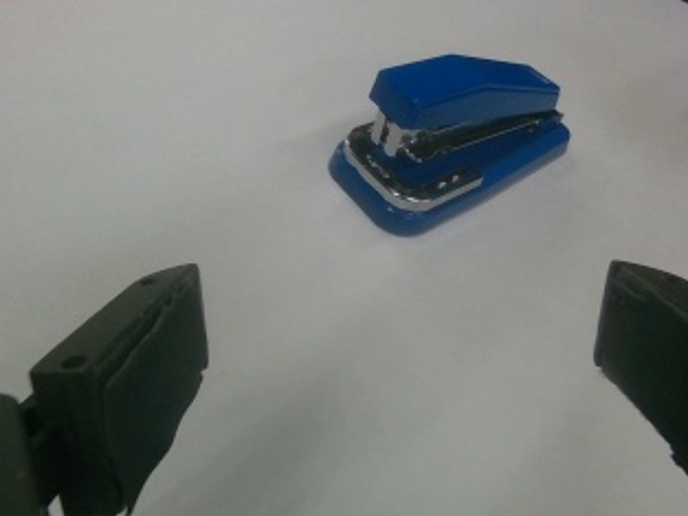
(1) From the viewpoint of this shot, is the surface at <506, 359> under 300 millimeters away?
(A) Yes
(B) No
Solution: A
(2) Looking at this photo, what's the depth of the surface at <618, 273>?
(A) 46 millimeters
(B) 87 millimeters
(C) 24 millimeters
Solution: B
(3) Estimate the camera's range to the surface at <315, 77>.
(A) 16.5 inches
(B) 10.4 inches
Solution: B
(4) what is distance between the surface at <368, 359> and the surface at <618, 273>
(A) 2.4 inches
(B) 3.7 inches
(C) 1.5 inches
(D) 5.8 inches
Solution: B
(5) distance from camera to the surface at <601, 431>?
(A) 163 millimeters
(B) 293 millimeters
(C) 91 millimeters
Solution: A
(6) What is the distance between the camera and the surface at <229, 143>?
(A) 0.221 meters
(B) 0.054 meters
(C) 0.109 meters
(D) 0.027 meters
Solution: A
